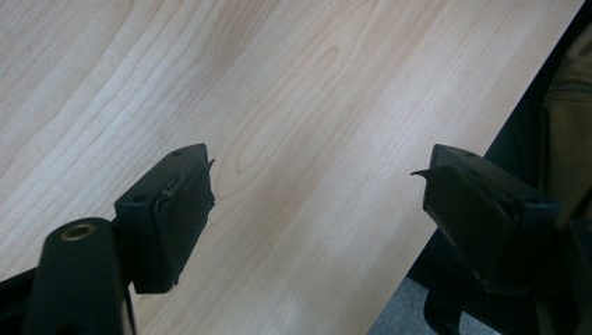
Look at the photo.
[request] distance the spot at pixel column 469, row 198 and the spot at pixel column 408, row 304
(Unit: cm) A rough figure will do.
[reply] They're about 92 centimetres apart.
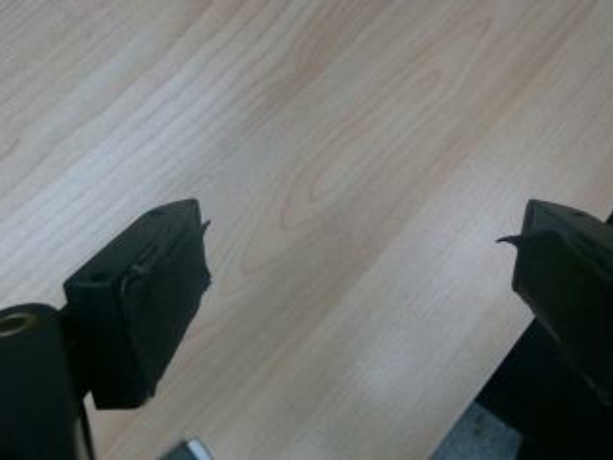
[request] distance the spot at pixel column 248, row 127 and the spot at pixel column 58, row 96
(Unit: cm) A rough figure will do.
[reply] They're about 10 centimetres apart.
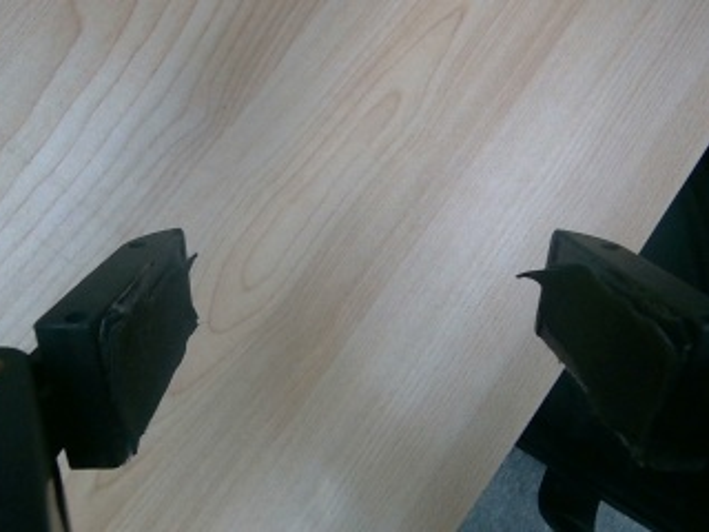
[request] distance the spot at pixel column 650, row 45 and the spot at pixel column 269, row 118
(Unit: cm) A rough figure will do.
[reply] They're about 18 centimetres apart.
